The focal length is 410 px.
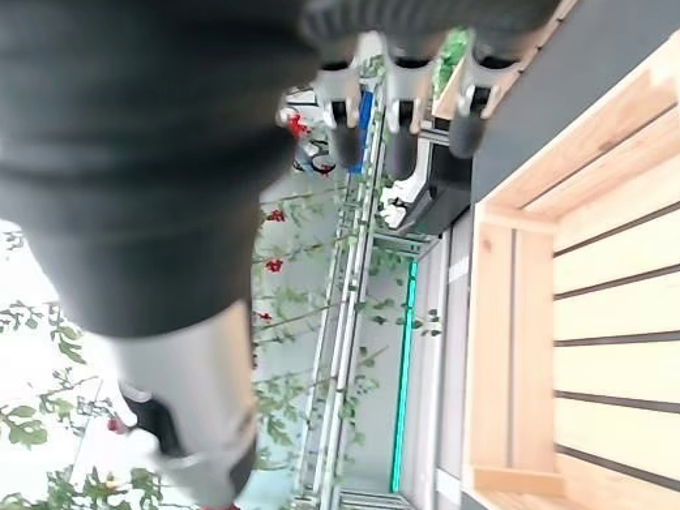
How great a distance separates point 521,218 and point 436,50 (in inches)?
14.56

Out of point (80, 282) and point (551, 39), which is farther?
point (551, 39)

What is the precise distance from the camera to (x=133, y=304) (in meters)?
0.063

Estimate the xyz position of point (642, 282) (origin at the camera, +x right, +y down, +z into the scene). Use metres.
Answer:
(0.252, 0.023, 0.341)

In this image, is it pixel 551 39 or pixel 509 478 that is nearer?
pixel 509 478

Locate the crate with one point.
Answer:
(615,347)

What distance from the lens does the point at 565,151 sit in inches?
13.30

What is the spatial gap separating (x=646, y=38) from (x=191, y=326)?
488mm

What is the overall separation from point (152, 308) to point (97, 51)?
0.035m

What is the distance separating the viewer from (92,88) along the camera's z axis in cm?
4.8

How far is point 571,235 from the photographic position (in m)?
0.439

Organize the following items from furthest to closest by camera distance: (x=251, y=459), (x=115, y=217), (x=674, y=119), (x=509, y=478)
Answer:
(x=509, y=478) → (x=674, y=119) → (x=251, y=459) → (x=115, y=217)

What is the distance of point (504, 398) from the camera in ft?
1.368

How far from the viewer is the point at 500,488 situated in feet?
1.253

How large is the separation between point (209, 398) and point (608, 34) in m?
0.544

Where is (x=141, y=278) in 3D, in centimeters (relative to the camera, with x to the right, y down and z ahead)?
(-2.9, 0.3, 6.1)

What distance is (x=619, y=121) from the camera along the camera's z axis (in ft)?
0.960

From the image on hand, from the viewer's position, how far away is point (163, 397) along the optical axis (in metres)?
0.072
